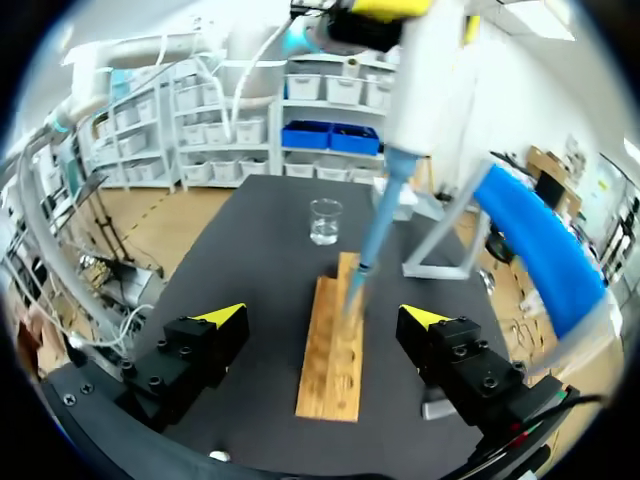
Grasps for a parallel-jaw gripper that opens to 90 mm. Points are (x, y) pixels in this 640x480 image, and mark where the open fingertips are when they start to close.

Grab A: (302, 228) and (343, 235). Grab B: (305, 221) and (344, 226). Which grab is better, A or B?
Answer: B

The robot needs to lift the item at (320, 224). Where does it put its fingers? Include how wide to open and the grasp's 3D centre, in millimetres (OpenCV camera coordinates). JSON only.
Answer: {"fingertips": [[305, 217], [344, 220]], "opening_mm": 85, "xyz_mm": [2, -31, 451]}

